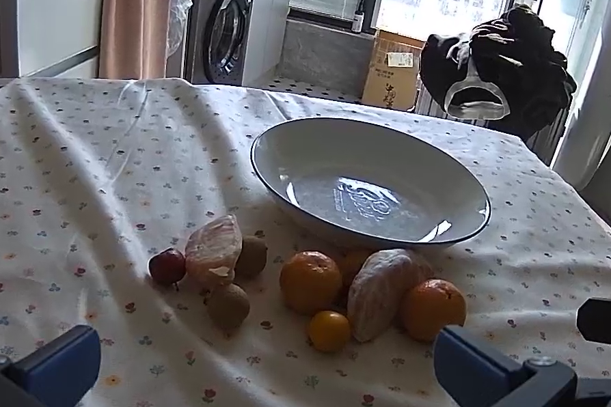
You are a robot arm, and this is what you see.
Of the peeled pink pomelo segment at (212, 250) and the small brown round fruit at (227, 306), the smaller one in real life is the small brown round fruit.
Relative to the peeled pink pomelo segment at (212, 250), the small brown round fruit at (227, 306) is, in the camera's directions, 1.1 cm to the right, 3.1 cm down and 2.0 cm back.
